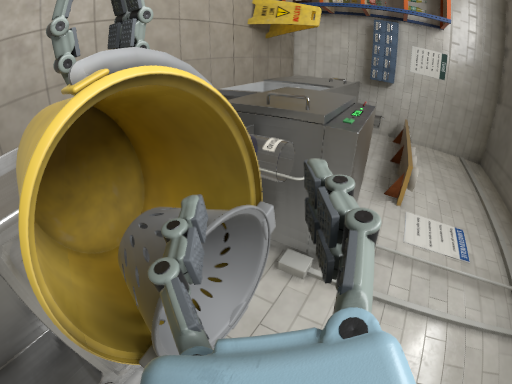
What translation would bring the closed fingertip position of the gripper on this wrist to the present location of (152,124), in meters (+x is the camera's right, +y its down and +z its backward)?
(-0.145, -0.103, -0.168)

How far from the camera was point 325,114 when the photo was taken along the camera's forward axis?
0.718 metres

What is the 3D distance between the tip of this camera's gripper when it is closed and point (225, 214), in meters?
0.087

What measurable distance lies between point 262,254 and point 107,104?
317mm

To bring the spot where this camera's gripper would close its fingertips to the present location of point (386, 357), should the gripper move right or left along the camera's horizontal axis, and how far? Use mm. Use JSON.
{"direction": "right", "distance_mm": 29}

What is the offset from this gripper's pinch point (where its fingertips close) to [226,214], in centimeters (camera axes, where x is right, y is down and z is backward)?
(-2.7, 1.3, -8.1)

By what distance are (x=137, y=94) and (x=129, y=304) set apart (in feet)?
0.975

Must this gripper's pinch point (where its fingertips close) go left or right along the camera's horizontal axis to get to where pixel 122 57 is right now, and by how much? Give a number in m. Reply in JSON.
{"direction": "left", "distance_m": 0.087}

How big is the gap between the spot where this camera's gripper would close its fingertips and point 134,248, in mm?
178

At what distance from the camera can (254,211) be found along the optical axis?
28.4cm

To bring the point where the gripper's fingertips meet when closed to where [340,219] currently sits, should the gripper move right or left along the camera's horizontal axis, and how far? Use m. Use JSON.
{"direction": "right", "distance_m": 0.035}

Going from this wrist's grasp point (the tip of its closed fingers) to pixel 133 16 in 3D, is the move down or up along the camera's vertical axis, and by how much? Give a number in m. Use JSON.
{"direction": "up", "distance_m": 0.151}

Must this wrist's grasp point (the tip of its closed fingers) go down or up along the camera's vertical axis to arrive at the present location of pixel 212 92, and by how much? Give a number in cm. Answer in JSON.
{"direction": "up", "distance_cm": 9.4}

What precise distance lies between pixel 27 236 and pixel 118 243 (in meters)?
0.396

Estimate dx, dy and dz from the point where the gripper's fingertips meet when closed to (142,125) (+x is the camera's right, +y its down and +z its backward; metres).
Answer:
(-0.170, -0.108, -0.185)

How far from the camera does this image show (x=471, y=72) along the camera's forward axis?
1683mm

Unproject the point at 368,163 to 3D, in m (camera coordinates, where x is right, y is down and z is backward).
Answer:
(0.951, -0.241, -1.906)

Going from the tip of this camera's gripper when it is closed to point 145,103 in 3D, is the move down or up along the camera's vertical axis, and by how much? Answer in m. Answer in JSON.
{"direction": "up", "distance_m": 0.109}

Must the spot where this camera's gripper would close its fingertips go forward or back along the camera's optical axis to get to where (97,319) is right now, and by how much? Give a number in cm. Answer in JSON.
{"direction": "forward", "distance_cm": 6.6}

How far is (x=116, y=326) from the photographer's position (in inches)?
9.24
